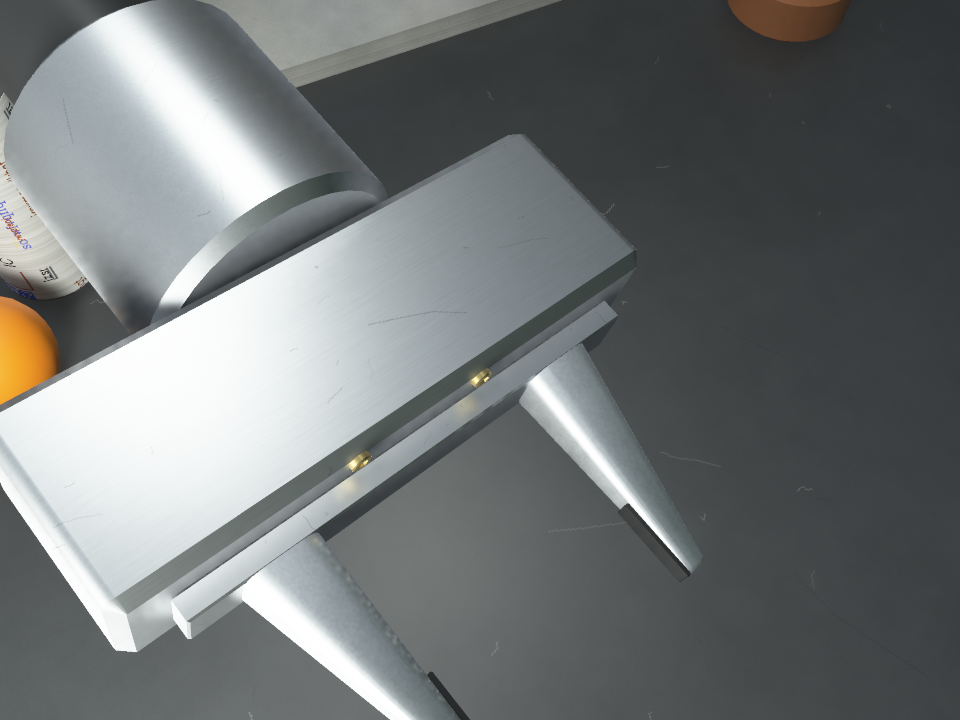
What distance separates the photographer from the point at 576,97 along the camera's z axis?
0.580 meters

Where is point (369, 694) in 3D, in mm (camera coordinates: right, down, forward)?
(-21, 64, 186)

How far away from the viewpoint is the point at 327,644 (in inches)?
7.32

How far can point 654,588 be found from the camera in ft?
1.438

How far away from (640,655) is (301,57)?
1.256 feet

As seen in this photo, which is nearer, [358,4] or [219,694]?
[219,694]

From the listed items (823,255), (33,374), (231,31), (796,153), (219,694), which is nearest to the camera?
(231,31)

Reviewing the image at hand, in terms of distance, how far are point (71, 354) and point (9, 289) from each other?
0.184 ft

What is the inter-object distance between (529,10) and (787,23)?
0.520 feet

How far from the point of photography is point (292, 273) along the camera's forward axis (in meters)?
0.210

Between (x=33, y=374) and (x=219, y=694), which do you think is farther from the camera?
(x=33, y=374)

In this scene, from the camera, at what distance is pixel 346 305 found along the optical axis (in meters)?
0.209

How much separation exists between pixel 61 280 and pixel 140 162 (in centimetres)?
32.4

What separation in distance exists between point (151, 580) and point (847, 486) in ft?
1.225

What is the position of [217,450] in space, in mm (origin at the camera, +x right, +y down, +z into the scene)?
(-51, 17, 187)

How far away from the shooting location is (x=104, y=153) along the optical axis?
0.669ft

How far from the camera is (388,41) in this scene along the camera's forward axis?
1.914 ft

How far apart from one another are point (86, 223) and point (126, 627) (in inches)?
3.41

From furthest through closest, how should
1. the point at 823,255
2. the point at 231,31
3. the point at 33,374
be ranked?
the point at 823,255
the point at 33,374
the point at 231,31

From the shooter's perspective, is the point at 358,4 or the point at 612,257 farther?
the point at 358,4

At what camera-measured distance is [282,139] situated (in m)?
0.208

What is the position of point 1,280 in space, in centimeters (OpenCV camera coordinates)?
(-25.3, -4.2, 51.3)

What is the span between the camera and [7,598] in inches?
17.02
